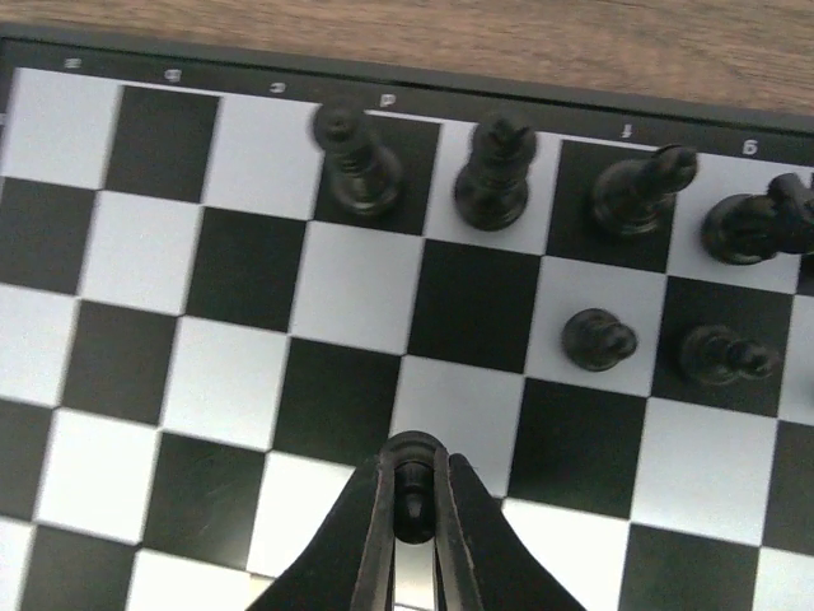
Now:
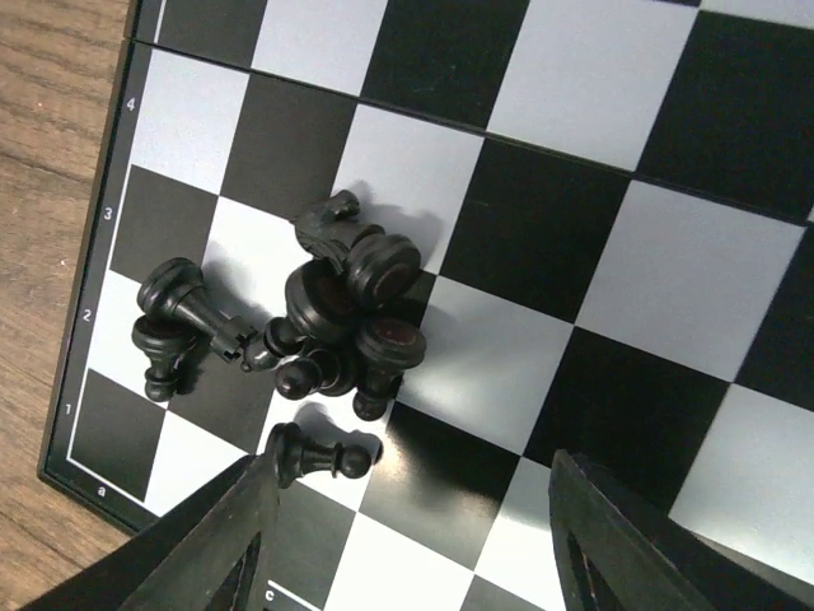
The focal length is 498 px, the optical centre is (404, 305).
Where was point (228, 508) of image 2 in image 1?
on the gripper
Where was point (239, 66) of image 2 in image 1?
[23, 518]
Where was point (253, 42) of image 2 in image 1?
[36, 497]
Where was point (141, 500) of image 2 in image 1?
out of view
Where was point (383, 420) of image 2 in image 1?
out of view
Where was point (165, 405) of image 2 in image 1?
out of view
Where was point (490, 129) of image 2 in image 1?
[251, 567]
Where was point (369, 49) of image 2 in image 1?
[143, 503]
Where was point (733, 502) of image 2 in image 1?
out of view
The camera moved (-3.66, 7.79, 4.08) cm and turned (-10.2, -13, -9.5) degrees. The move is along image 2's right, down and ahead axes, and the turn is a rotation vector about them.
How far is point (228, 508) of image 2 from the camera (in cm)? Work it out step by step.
Same point in image 1: it moves with the camera, so can't triangulate
Depth ≈ 7.5 cm
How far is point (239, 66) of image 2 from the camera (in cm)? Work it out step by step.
Same point in image 1: (23, 518)
Lens distortion: small
With the camera's turn undone = (23, 518) rotated by (10.2, 13, 9.5) degrees = (172, 354)
Shift in y = 354 − 66 = 288 px
Pixels from centre = 354 − 305 = 49 px
Depth = (focal length × move down − pixels from centre × move ahead) ÷ shift = (498 × 7.79 − 49 × 4.08) ÷ 288 = (3879.42 − 199.92) ÷ 288 = 3679.5 ÷ 288 = 12.8 cm
